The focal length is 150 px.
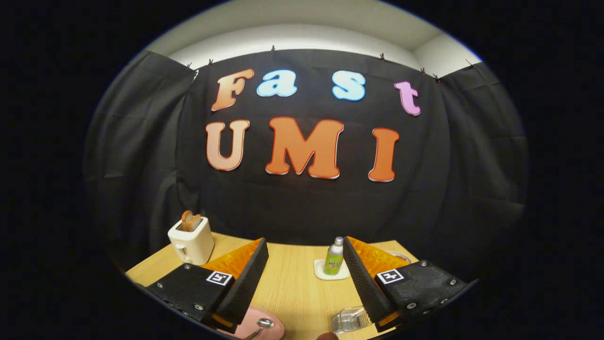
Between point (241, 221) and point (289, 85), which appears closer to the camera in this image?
point (289, 85)

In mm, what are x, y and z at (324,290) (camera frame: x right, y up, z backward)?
(61, -444, -385)

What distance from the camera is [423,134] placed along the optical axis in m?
0.681

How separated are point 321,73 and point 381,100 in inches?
14.60

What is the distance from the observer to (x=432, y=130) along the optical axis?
66.7 cm

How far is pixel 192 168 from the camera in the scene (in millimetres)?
820

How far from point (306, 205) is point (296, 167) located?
0.773ft

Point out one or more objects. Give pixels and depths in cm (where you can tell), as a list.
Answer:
- toaster (191, 238): 38.4 cm
- pink plate (265, 333)
- bottle (334, 257): 44.9 cm
- clear holder (350, 319)

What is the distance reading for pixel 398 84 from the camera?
64.3 centimetres

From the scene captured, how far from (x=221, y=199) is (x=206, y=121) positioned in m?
0.563

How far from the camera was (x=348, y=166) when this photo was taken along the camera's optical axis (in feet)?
2.445

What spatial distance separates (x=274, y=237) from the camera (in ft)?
2.806

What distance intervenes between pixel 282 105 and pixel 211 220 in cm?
95.9

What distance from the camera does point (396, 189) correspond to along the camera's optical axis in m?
0.755

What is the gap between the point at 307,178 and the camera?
769mm

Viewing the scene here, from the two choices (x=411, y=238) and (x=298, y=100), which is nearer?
(x=298, y=100)

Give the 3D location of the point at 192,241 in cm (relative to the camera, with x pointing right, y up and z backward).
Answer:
(-39.7, -26.1, -38.4)

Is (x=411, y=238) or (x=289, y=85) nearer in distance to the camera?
(x=289, y=85)
